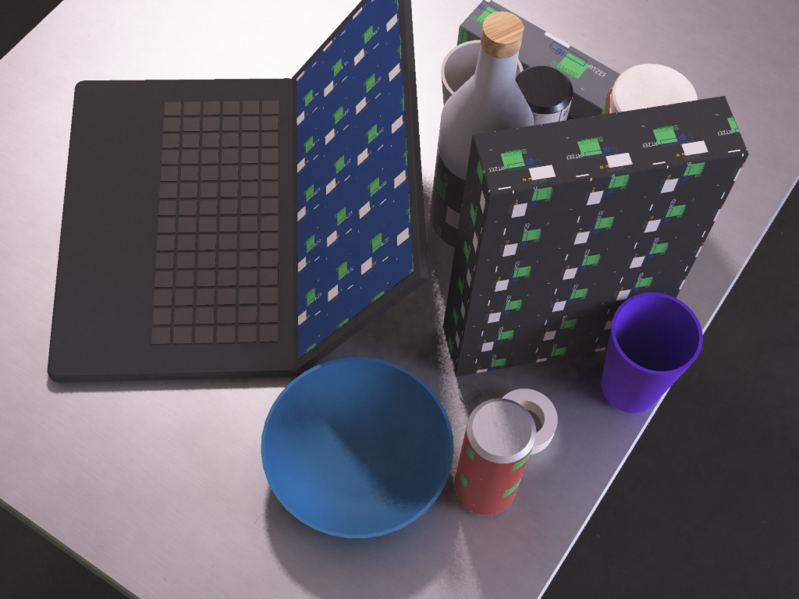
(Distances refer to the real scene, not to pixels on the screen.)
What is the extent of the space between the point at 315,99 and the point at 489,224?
0.36 meters

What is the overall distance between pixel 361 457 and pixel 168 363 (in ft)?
0.62

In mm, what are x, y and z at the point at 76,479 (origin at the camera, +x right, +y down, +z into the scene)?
(-272, 152, 1042)

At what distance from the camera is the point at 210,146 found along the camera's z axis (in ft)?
3.90

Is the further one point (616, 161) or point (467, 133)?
point (467, 133)

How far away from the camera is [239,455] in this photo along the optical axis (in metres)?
1.06

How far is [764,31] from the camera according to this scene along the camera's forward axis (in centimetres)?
129.7

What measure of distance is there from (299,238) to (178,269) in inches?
4.47

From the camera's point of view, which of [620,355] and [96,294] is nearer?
[620,355]

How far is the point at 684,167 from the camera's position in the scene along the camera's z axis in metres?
0.86

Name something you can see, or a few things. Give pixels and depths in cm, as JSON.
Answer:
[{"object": "laptop", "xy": [241, 213], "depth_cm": 115.5}, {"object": "can", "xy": [494, 455], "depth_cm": 92.4}]

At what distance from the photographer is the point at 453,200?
3.452 ft

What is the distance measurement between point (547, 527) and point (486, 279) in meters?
0.23

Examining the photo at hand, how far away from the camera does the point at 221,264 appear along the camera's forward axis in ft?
3.70

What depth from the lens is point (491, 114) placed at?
3.144ft

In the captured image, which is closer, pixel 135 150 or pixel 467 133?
pixel 467 133

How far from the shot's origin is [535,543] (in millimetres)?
1031

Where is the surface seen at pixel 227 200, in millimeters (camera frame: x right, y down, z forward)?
(-162, -93, 1161)
